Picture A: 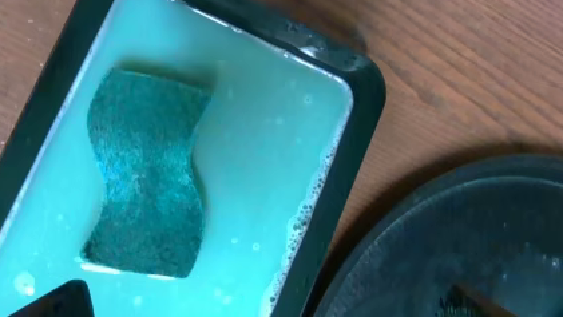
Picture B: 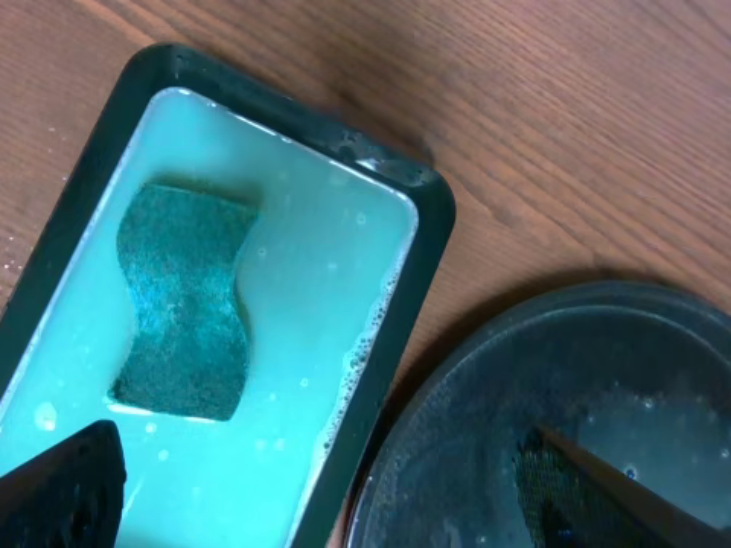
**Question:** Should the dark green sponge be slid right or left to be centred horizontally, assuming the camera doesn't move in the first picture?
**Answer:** Right

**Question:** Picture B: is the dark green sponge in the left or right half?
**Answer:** Left

